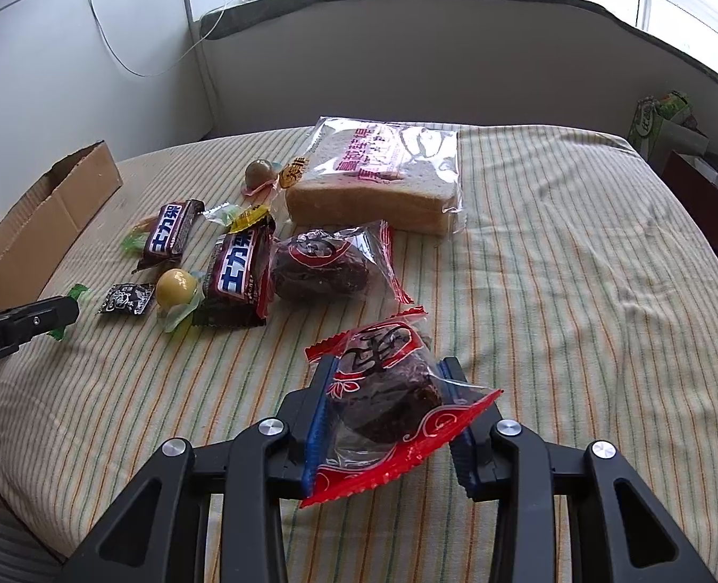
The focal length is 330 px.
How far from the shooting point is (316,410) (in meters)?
0.084

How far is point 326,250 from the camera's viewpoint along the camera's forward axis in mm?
148

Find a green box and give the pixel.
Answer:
(659, 116)

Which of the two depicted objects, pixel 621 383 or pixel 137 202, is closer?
pixel 621 383

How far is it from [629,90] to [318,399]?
2.914 ft

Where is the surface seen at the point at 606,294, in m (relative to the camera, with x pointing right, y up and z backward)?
(0.137, -0.003, -0.145)

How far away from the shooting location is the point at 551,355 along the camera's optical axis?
0.129 m

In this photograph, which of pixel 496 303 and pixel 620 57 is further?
pixel 620 57

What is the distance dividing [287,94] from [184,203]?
590 mm

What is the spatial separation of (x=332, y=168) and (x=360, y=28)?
0.568 metres

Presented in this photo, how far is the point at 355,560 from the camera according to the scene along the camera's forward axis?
0.088m

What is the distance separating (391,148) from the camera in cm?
19.2

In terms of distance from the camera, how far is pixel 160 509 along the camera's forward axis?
1.83 inches

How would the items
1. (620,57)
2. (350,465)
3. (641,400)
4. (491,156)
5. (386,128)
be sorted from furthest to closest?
(620,57)
(491,156)
(386,128)
(641,400)
(350,465)

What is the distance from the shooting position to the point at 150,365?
148mm

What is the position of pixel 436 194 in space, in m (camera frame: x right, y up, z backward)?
(0.042, 0.054, -0.173)

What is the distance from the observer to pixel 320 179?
0.608 feet

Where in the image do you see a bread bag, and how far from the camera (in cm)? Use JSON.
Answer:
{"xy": [377, 180], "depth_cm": 17.8}

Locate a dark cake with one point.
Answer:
(383, 387)

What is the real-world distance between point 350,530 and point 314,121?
0.787 metres
